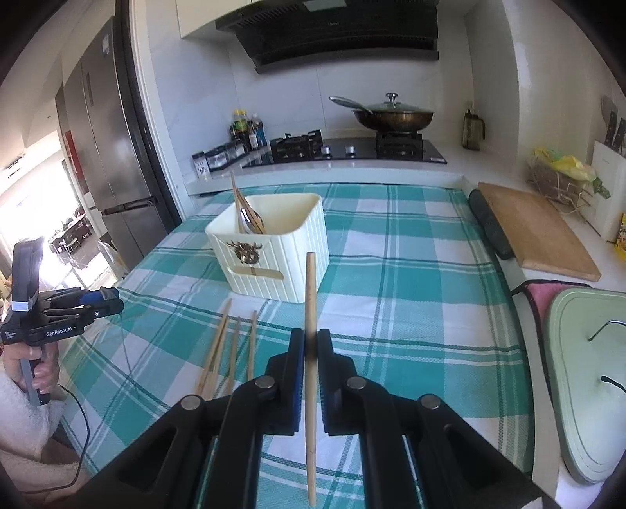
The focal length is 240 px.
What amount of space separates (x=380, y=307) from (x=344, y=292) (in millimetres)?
64

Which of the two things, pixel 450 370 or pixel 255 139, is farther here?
pixel 255 139

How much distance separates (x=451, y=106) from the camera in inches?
31.61

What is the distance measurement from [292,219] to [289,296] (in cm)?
13.3

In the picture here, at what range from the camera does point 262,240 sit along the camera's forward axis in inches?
11.74

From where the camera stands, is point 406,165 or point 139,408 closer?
point 139,408

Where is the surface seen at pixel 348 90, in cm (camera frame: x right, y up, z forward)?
(19.5, 88.5, 92.7)

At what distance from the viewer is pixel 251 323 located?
0.347 metres

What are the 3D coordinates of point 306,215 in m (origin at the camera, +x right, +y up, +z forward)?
(-0.005, 0.092, 0.390)

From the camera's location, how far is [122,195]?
966 mm

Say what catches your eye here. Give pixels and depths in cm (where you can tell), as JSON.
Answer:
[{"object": "green tray", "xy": [587, 376]}, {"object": "long wooden chopstick", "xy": [310, 298], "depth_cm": 14.0}, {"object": "wooden cutting board", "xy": [536, 231]}, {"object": "cream ribbed utensil holder", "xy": [274, 251], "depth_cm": 30.5}, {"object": "fridge", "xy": [110, 157]}, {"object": "lidded wok", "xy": [391, 114], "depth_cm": 64.5}]

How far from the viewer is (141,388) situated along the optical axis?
0.269 m

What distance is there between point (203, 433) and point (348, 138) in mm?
1224

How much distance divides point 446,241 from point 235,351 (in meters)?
0.426

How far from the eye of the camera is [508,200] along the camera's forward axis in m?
0.372

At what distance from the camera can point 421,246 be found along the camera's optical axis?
0.421 m

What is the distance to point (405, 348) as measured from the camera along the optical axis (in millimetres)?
276

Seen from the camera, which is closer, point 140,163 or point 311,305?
point 311,305
